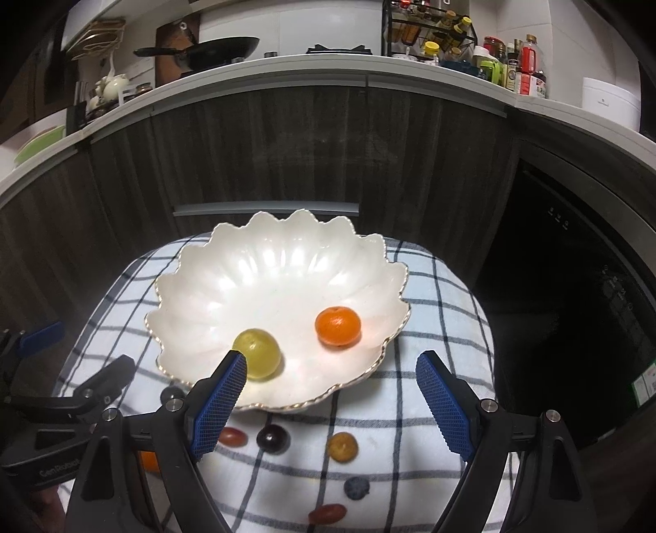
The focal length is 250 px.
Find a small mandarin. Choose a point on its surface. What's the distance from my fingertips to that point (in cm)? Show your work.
Where the fingertips would meet: at (333, 352), depth ≈ 12.9 cm
Small mandarin: at (338, 326), depth ≈ 24.3 cm
Forward = object depth - fingertip depth = 24.3 - 12.9 = 11.4 cm
Right of the fingertips ≈ 0.5 cm
Down from the fingertips ≈ 0.6 cm
Total distance = √(forward² + right² + down²) = √(11.4² + 0.5² + 0.6²) = 11.4 cm
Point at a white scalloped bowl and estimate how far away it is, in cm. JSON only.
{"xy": [269, 274], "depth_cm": 34.7}
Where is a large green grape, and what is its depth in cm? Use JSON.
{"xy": [260, 350], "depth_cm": 21.4}
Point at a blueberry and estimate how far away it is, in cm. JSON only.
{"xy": [356, 487], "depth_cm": 15.1}
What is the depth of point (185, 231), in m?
0.726
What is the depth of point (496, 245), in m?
0.597
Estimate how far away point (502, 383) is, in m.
0.518
